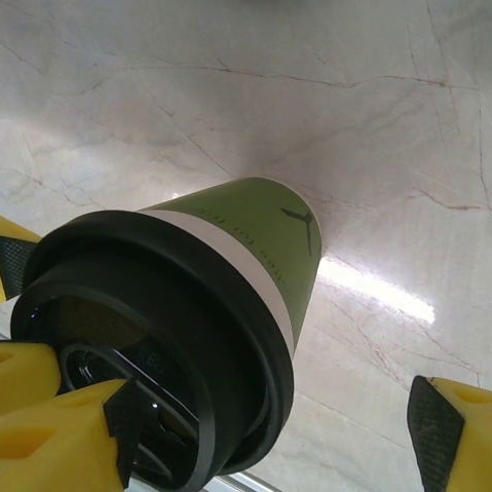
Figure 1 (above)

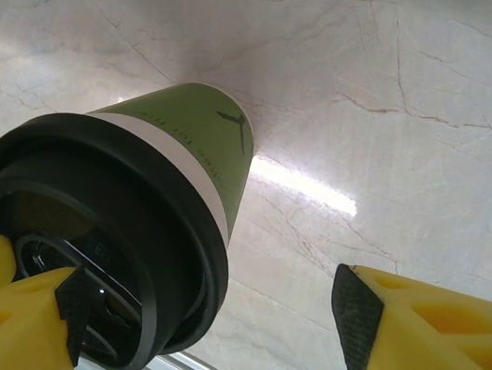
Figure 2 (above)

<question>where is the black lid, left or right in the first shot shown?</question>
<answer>left</answer>
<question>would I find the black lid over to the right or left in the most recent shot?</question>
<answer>left</answer>
